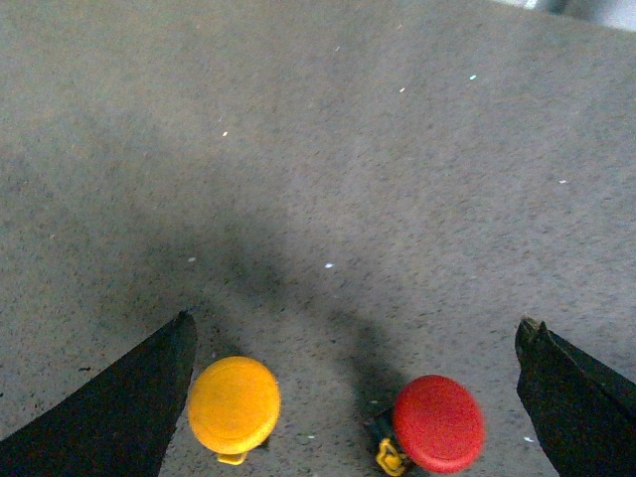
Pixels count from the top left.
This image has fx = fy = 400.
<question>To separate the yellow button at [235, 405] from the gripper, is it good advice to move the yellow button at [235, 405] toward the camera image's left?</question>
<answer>yes</answer>
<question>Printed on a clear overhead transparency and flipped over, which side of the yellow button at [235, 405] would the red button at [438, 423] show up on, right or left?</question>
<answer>left</answer>
